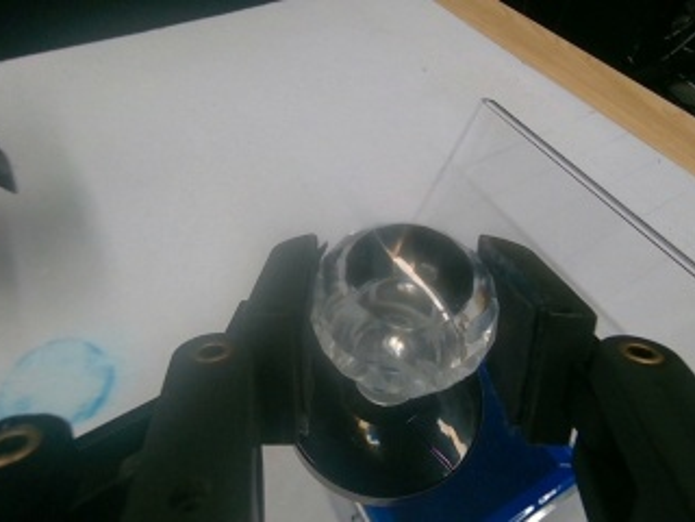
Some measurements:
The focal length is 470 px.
Query: Camera-wise, the surface at <233, 416> or the surface at <400, 353>, which is closer?
Result: The surface at <233, 416>.
Query: how much further back is the surface at <320, 42> compared to the surface at <263, 240>
Result: 135 mm.
Query: From the camera's point of view, which is nearer: the surface at <522, 29> or the surface at <289, 235>?
Result: The surface at <289, 235>.
Query: Find the distance between the surface at <400, 353> and the surface at <535, 362>.
Result: 22 mm.
Query: Along the viewing direction, how far away is the surface at <535, 362>?
Result: 78 mm.
Query: Checking: how far is the surface at <289, 235> from the surface at <522, 29>?
Result: 358 mm.
